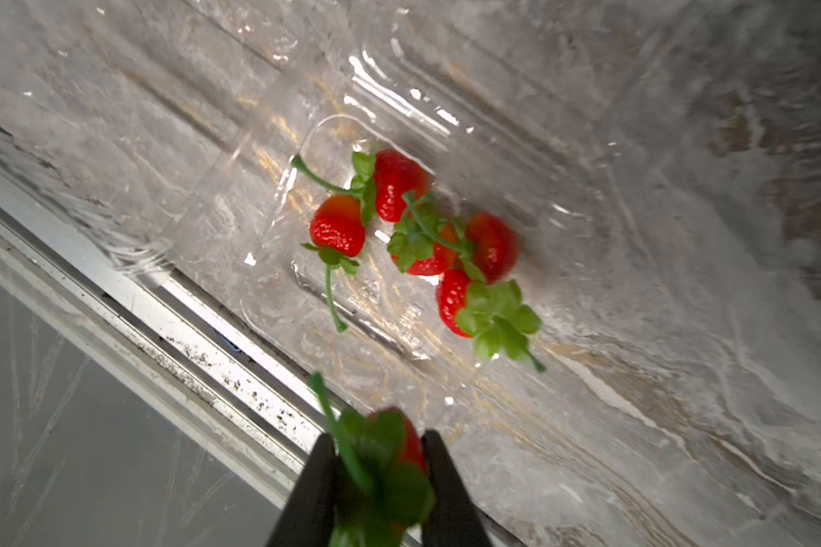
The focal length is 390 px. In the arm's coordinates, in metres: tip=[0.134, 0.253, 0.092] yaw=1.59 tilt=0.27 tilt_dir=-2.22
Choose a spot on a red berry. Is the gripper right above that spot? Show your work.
Red berry: pixel (400, 176)
Going straight down, the gripper lands at: (387, 458)
Offset right in the picture: about -0.012 m (as if seen from straight overhead; perspective puts the point's pixel right of the landing spot)
Offset up in the picture: about 0.053 m
Picture right, in the arm's axes = (cos(yaw), sin(yaw)) = (cos(1.59), sin(1.59)) = (-0.019, 1.000)
Picture up, in the arm's axes = (-sin(yaw), cos(yaw)) = (-1.000, -0.019)
Move = offset right * picture right + offset up * picture up = -0.012 * (-0.019, 1.000) + 0.053 * (-1.000, -0.019) = (-0.053, -0.013) m
New position = tip + move = (0.134, 0.253) + (-0.053, -0.013) = (0.081, 0.240) m
Distance to move = sqrt((-0.053)^2 + (-0.013)^2) = 0.055 m
Lined up (within 0.02 m)? 0.055 >= 0.02, so no
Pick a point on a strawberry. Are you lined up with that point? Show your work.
Strawberry: pixel (489, 233)
Going straight down, the gripper lands at: (387, 458)
Offset right in the picture: about 0.024 m
Offset up in the picture: about 0.033 m
Picture right, in the arm's axes = (cos(yaw), sin(yaw)) = (cos(1.59), sin(1.59)) = (-0.019, 1.000)
Picture up, in the arm's axes = (-sin(yaw), cos(yaw)) = (-1.000, -0.019)
Move = offset right * picture right + offset up * picture up = 0.024 * (-0.019, 1.000) + 0.033 * (-1.000, -0.019) = (-0.033, 0.023) m
New position = tip + move = (0.134, 0.253) + (-0.033, 0.023) = (0.101, 0.276) m
Distance to move = sqrt((-0.033)^2 + 0.023^2) = 0.040 m
Lined up (within 0.02 m)? 0.040 >= 0.02, so no
